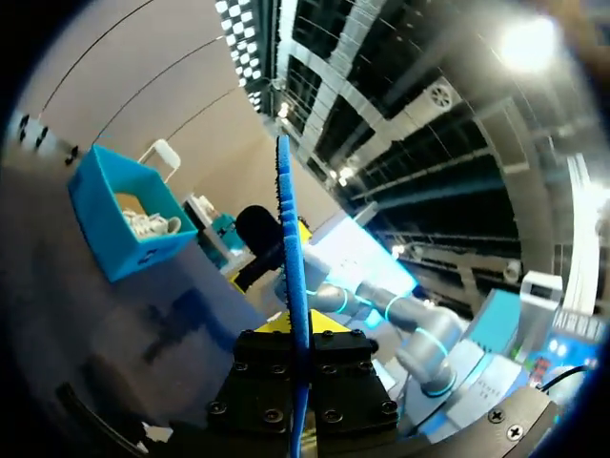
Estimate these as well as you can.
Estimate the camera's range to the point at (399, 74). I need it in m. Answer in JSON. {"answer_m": 2.85}
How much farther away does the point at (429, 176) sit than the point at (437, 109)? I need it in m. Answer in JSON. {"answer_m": 1.72}
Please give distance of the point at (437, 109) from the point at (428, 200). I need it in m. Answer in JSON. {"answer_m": 2.83}
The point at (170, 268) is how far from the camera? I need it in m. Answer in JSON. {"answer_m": 0.55}
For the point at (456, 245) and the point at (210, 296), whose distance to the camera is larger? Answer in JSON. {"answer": "point at (456, 245)"}
